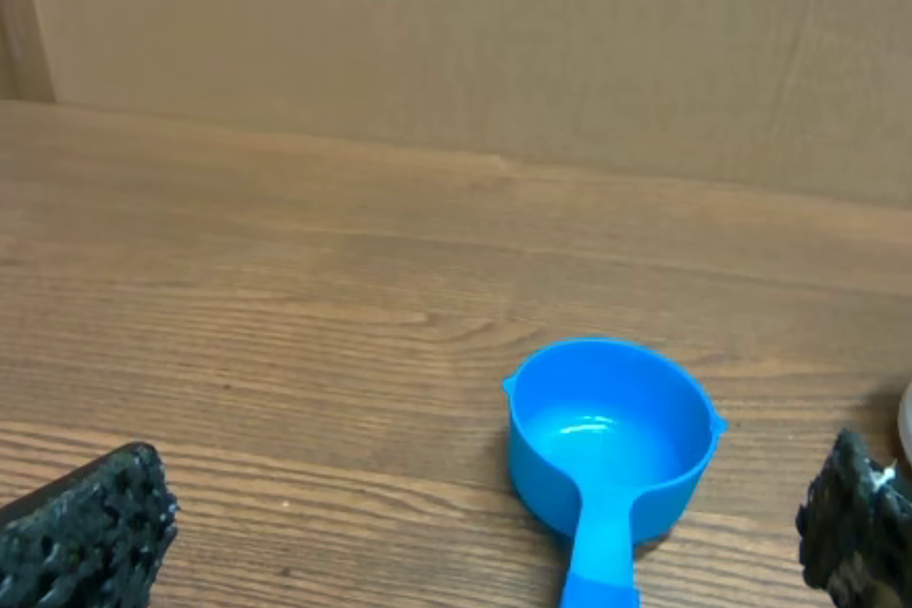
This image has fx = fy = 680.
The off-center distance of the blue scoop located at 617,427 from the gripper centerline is 5.5 cm right.
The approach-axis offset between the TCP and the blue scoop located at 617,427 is 18.0 cm.
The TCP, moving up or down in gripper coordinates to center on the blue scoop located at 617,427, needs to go 14.9 cm down.
